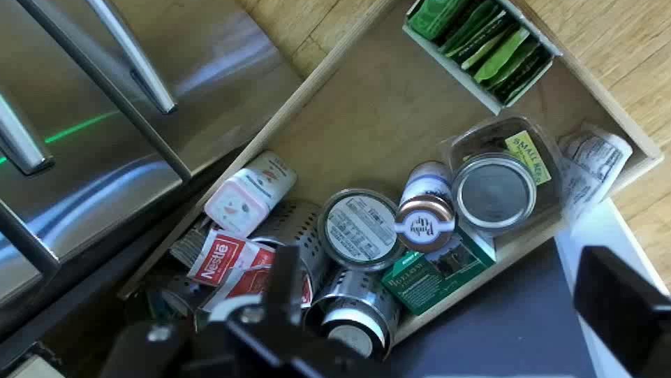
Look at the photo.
Prompt: Need the closer of pixel (x=431, y=15) and the big round tin seen at (x=362, y=229) to the camera.
Response: pixel (x=431, y=15)

Prompt: what depth is the grey-lidded jar seen at (x=495, y=191) at
I need it in inches. Just the number.
Response: 21.5

Prompt: From this vantage point, how far off is the light-wood drawer seen at (x=342, y=124) in inches? Just the number.
Response: 27.3

Prompt: Estimate the true distance between the light-wood drawer seen at (x=342, y=124) and the green box seen at (x=436, y=274). I need it in inches. Just the number.
Response: 9.2

Prompt: What's the range from the camera to the green box seen at (x=436, y=274) in inches? Just the number.
Response: 25.1

